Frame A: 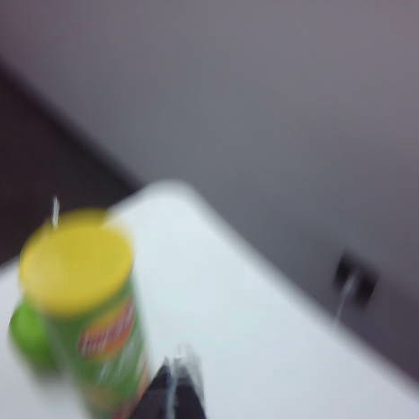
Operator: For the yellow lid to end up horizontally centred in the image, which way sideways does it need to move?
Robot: right
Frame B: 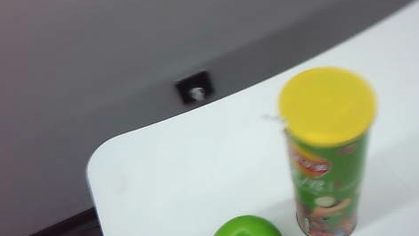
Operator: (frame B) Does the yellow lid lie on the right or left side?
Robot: right
